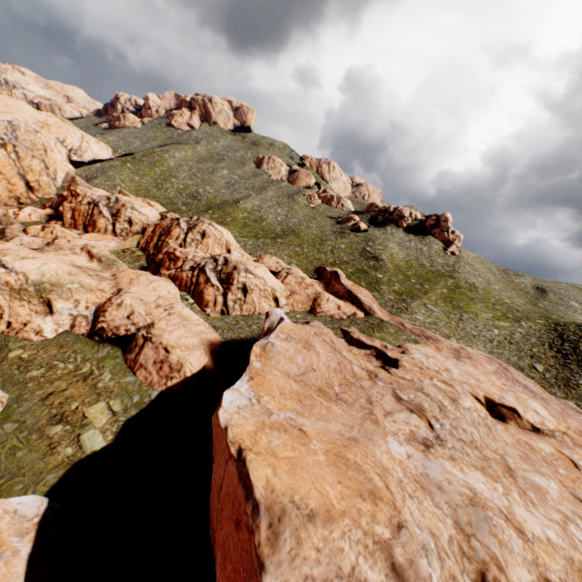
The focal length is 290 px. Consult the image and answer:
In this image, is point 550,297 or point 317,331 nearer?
point 317,331

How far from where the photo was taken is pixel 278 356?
77.5 feet

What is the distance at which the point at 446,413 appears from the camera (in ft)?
67.7

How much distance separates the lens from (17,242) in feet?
142

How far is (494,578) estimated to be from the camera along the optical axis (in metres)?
12.0

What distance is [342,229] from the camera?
76.0 m

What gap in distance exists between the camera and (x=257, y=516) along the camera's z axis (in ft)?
33.6

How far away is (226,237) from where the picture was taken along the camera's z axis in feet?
170

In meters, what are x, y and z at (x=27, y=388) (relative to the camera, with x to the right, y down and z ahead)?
(-21.56, 8.00, 23.83)

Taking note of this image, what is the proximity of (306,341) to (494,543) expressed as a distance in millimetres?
16387

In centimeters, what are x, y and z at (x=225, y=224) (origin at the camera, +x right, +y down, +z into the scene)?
(-1535, -1578, 6869)

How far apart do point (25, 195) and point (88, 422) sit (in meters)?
59.5

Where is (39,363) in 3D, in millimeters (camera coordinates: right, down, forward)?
(-22668, 6518, 26234)

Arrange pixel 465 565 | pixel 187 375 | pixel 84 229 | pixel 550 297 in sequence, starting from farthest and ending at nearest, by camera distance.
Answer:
pixel 550 297, pixel 84 229, pixel 187 375, pixel 465 565

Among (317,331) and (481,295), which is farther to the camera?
(481,295)

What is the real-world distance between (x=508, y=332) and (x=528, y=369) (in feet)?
27.5

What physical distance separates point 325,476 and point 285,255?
49.0 m

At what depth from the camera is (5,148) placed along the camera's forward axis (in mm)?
53188

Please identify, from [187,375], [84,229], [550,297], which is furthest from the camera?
[550,297]

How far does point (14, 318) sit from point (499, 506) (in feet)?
137

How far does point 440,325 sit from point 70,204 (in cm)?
6848

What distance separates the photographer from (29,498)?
16469mm
